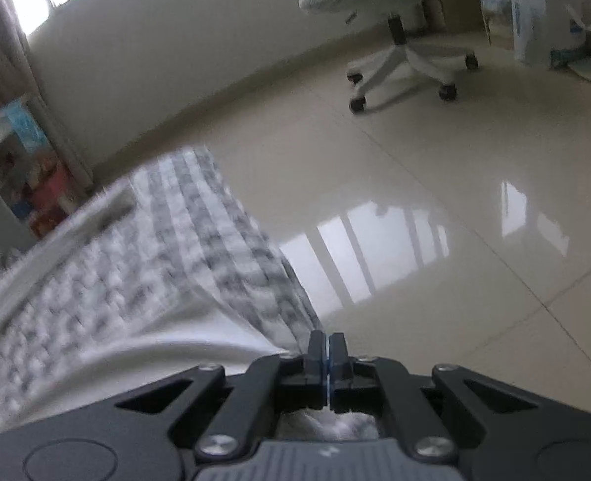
Camera-to-spot at pixel column 533, row 329 range in mm?
Answer: About 485 millimeters.
What is the distance between the spot at pixel column 178, row 196 and the spot at pixel column 287, row 289, measured point to point in mm?
Answer: Just about 168 millimeters.
Checking: how far is the spot at pixel column 178, row 196 from my camera right now in mm?
Answer: Somewhere near 350 millimeters.
